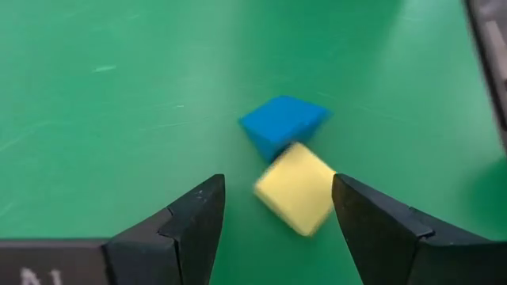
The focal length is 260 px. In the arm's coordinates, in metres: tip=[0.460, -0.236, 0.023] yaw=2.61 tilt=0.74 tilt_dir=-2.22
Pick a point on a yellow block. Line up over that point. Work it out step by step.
Yellow block: pixel (296, 188)
Spot straight below the gripper: (278, 190)
Error right in the picture ≈ 0.008 m
Error up in the picture ≈ 0.001 m
Picture right, in the arm's axes = (cos(yaw), sin(yaw)) = (cos(2.61), sin(2.61)) = (-0.862, 0.507)
Picture up, in the arm's axes = (-sin(yaw), cos(yaw)) = (-0.507, -0.862)
Move = error right × picture right + error up × picture up = 0.008 × (-0.862, 0.507) + 0.001 × (-0.507, -0.862) = (-0.007, 0.003) m
New position = tip + move = (0.460, -0.236) + (-0.007, 0.003) = (0.453, -0.233) m
Length of the move = √((-0.007)² + 0.003²) = 0.008 m
Lined up before the move (within 0.02 m)? 0.008 < 0.02, so yes
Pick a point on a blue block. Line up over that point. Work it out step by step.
Blue block: pixel (281, 124)
Spot straight below the gripper: (278, 190)
Error right in the picture ≈ 0.003 m
Error up in the picture ≈ 0.031 m
Picture right, in the arm's axes = (cos(yaw), sin(yaw)) = (cos(2.61), sin(2.61)) = (-0.862, 0.507)
Picture up, in the arm's axes = (-sin(yaw), cos(yaw)) = (-0.507, -0.862)
Move = error right × picture right + error up × picture up = 0.003 × (-0.862, 0.507) + 0.031 × (-0.507, -0.862) = (-0.018, -0.025) m
New position = tip + move = (0.460, -0.236) + (-0.018, -0.025) = (0.442, -0.261) m
Length of the move = √((-0.018)² + (-0.025)²) = 0.031 m
Lined up before the move (within 0.02 m)? 0.031 ≥ 0.02, so no
